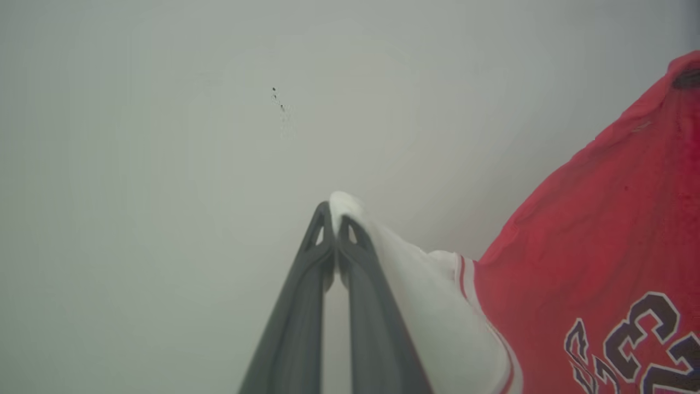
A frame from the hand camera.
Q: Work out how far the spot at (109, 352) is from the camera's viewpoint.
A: 400 millimetres
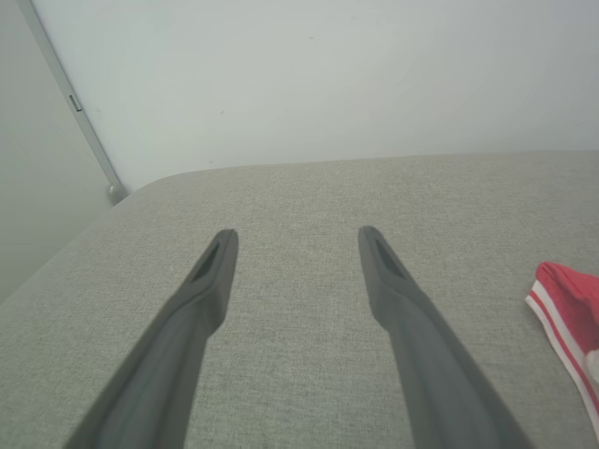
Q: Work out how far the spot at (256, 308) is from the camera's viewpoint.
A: 240 millimetres
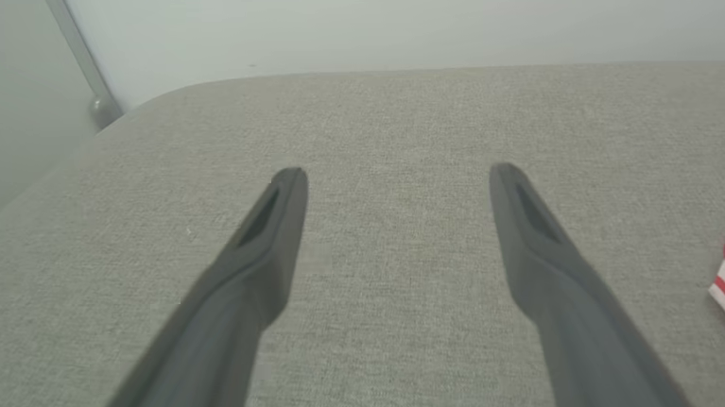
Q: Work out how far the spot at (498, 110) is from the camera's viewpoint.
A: 357 millimetres
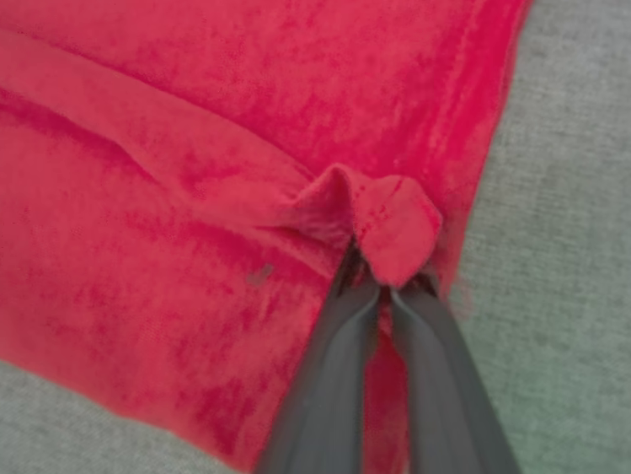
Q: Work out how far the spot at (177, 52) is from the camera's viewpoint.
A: 114 millimetres
